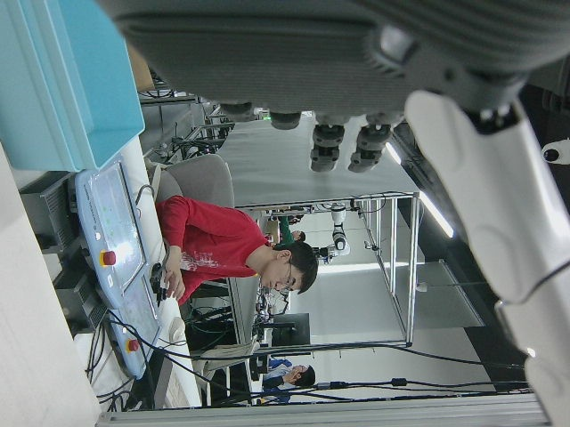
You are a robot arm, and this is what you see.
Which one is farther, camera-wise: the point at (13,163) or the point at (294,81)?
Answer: The point at (13,163).
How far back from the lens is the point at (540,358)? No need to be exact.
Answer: 17 cm.
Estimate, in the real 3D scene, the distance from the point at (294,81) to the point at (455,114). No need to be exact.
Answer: 4 cm.
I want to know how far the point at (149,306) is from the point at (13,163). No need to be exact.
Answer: 64 cm.
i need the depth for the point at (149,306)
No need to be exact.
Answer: 116 cm.
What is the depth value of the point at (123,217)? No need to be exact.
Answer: 93 cm.
